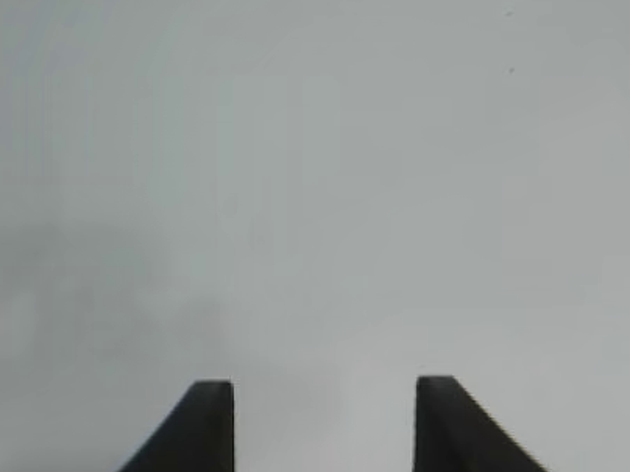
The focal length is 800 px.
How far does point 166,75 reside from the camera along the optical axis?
471mm

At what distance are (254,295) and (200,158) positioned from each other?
0.097 metres

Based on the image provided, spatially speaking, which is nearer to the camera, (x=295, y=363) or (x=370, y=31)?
(x=295, y=363)

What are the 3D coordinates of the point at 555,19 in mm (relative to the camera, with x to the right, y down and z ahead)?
(144, -130, 482)

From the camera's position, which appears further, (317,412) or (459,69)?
(459,69)

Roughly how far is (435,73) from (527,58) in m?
0.054

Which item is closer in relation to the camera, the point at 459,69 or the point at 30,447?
the point at 30,447

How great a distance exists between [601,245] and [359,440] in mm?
148

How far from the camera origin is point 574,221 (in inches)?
15.07

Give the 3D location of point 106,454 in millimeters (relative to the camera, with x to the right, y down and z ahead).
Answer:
(-84, 88, 322)

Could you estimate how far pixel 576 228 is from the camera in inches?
14.96

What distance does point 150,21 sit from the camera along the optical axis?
50.8cm

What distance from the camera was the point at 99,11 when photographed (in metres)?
0.518

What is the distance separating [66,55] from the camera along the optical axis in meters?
0.490

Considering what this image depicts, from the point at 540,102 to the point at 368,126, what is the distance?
0.309 feet

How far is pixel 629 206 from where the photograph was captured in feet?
1.269

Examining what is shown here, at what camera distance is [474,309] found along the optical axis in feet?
1.166

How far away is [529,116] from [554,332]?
0.136 meters

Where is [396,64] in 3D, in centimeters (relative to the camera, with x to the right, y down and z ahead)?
(4.8, -10.0, 46.5)

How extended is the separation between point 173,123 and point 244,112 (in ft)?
0.129

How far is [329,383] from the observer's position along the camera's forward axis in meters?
0.336
